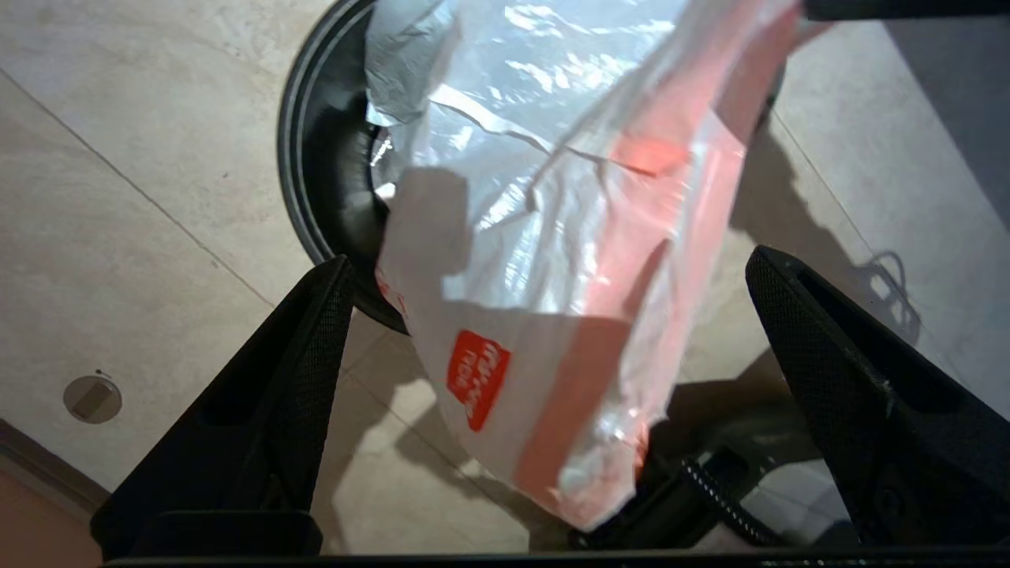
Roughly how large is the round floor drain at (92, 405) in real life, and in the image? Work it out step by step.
Physical span ~ 5.7 cm
Edge pixels: (92, 375), (92, 423)
Span in pixels = 423 - 375 = 48 px
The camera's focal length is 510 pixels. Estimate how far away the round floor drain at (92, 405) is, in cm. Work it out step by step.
Distance = focal length * physical span / span in pixels = 510 * 5.7 / 48 = 60.6 cm
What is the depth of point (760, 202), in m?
0.670
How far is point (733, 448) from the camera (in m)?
0.491
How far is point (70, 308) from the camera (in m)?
0.568
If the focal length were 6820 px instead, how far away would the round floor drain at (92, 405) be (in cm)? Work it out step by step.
Distance = focal length * physical span / span in pixels = 6820 * 5.7 / 48 = 809.9 cm
